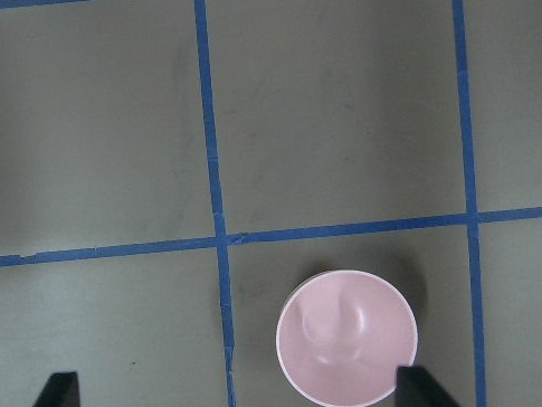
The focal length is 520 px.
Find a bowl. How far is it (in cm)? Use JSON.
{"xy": [345, 332], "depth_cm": 48.7}
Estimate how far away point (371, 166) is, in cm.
48.2
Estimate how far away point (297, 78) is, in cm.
47.8
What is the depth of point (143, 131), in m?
0.48
